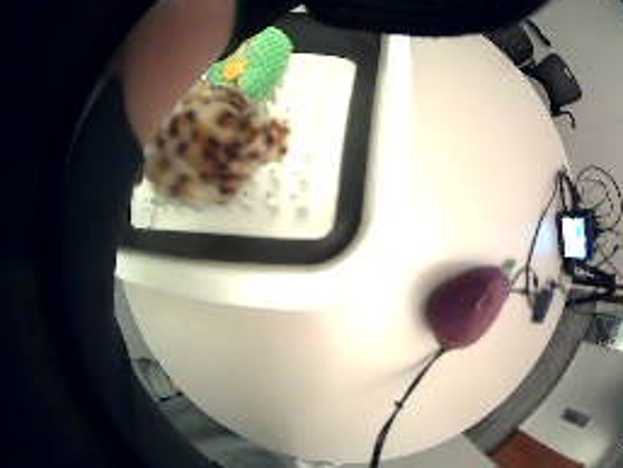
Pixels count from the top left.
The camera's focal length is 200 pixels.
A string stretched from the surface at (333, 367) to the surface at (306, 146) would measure twenty-five centimetres.
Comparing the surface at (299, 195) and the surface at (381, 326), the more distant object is the surface at (381, 326).
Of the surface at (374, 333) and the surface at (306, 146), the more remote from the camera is the surface at (374, 333).
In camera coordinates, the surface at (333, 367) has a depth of twenty-two centimetres.
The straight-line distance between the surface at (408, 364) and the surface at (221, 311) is twenty-five centimetres.
